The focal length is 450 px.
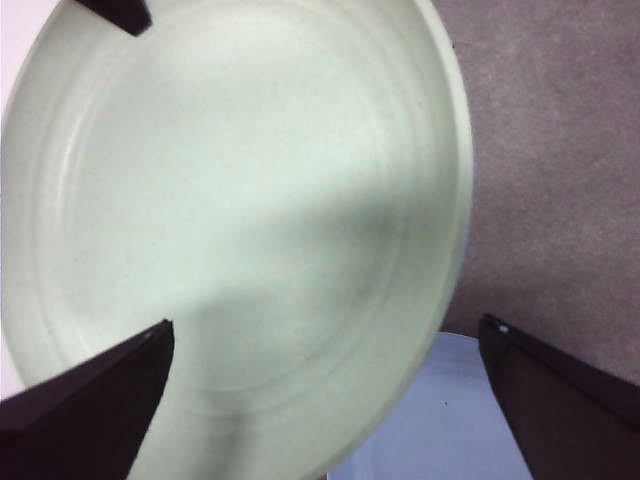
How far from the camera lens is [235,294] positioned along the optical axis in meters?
0.161

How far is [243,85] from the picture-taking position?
16.4cm

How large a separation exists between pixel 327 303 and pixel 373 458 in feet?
0.771

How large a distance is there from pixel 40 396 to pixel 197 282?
3.22 inches

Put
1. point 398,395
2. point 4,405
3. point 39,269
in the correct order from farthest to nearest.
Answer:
point 39,269, point 398,395, point 4,405

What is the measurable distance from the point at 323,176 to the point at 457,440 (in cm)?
22.4

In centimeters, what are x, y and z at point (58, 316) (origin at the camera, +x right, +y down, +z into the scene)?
(-10.8, 3.0, 18.3)

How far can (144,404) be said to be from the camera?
0.369 ft

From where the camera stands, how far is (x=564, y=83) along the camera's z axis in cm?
25.9

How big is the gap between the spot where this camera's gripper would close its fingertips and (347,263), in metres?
0.024

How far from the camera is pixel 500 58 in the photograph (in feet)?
0.931

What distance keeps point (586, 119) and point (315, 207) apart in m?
0.185

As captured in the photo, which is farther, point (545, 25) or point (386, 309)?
point (545, 25)

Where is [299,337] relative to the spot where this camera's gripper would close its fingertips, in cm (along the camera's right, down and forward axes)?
(-0.9, 0.5, 1.6)

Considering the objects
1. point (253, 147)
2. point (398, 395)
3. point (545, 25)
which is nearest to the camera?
point (398, 395)

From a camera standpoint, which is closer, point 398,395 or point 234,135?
point 398,395

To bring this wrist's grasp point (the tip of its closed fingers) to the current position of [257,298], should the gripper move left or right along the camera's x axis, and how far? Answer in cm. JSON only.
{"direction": "left", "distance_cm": 2.4}

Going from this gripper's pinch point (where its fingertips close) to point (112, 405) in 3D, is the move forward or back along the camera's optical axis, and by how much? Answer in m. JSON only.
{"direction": "back", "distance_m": 0.034}

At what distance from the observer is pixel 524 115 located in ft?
0.895

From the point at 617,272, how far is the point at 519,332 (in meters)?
0.158

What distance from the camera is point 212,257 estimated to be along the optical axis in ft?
0.543

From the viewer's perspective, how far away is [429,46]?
115 millimetres

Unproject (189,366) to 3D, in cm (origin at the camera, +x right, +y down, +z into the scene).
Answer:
(-4.9, 4.5, 16.1)

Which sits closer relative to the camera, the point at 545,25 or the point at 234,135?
the point at 234,135

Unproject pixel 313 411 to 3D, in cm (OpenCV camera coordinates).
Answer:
(-0.4, 5.0, 13.2)

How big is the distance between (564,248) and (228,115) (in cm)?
19.9

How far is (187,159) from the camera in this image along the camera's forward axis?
0.172 meters
